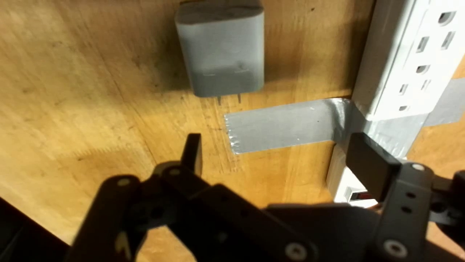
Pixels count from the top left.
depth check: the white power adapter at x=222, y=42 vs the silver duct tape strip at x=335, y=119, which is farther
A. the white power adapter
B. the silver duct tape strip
B.
